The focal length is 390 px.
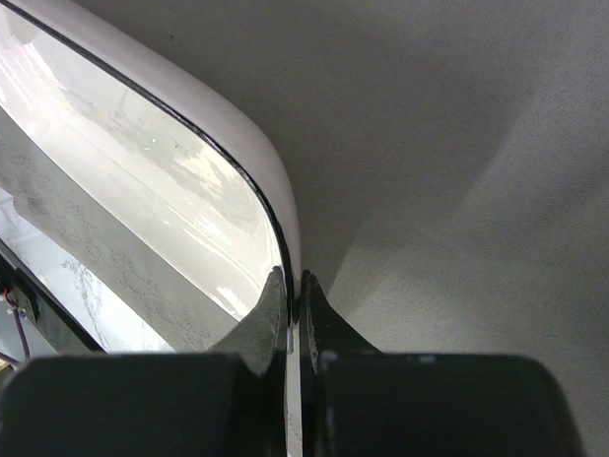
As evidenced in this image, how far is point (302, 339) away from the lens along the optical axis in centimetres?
8.5

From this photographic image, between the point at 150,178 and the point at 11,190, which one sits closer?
the point at 150,178

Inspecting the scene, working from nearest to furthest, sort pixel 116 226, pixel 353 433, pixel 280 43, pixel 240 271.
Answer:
1. pixel 353 433
2. pixel 280 43
3. pixel 240 271
4. pixel 116 226

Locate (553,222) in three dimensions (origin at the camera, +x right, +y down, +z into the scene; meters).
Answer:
(0.074, -0.002, 0.114)

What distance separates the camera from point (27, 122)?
0.257 m

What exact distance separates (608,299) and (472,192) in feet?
0.163

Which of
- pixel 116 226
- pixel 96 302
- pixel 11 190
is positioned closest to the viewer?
pixel 116 226

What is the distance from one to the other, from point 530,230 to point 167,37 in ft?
0.551

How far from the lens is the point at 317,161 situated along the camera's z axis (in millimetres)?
154

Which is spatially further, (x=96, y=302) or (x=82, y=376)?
(x=96, y=302)

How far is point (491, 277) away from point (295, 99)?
0.096 metres

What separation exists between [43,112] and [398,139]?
0.763ft

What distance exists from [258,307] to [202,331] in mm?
173

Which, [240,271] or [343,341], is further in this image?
[240,271]

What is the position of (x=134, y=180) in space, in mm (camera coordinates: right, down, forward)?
(-100, -28, 224)

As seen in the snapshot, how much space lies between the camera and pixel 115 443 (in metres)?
0.029

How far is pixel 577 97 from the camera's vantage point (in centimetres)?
9.8

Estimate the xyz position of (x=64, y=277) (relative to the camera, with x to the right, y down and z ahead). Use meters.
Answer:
(-0.272, 0.055, 0.430)

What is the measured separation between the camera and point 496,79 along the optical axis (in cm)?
10.7

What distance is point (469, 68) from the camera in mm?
110

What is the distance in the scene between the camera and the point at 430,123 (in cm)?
12.3

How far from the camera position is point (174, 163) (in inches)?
7.64

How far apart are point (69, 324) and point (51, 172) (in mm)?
296
